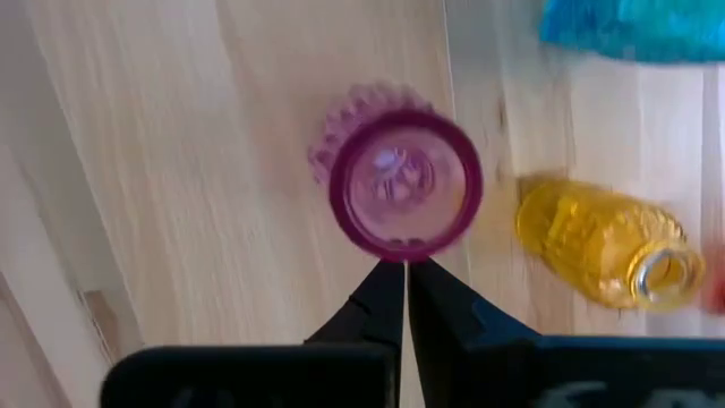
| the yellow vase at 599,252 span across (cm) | 6.1 |
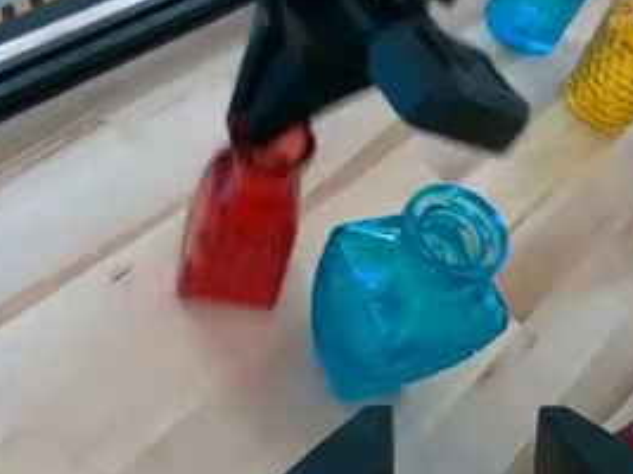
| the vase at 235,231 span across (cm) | 5.1 |
